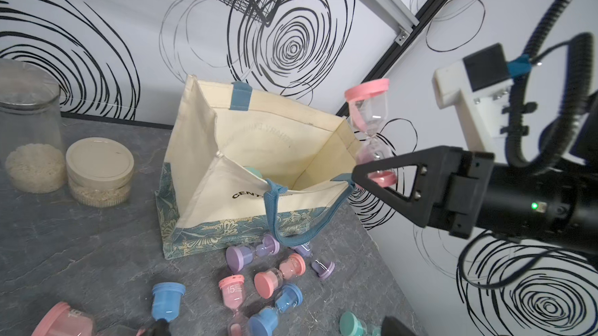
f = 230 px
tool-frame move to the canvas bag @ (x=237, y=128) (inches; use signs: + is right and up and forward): -2, 0, 12
